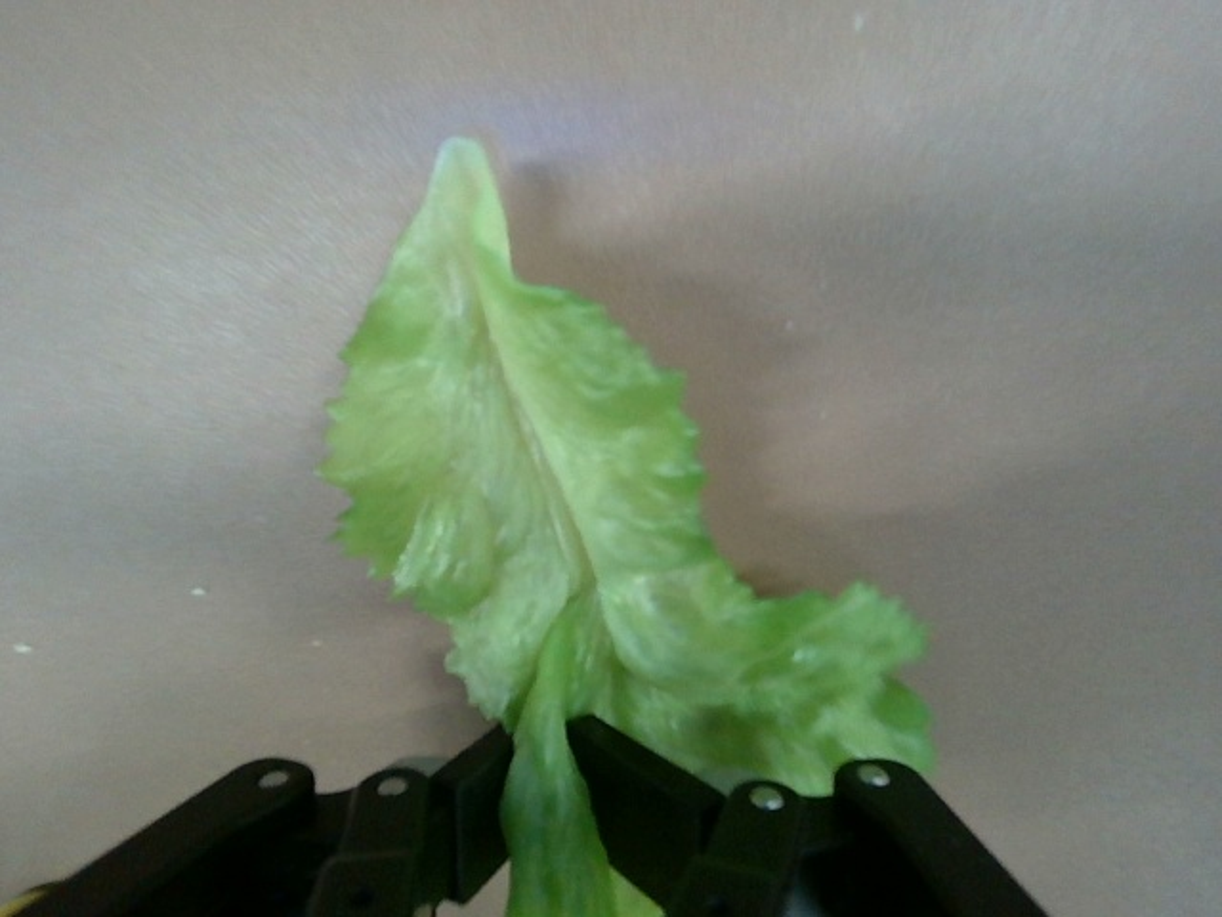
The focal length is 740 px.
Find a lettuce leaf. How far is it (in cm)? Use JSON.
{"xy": [516, 463], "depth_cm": 13.1}
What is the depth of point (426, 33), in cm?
12.7
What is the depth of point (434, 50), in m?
0.128
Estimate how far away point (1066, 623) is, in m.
0.150
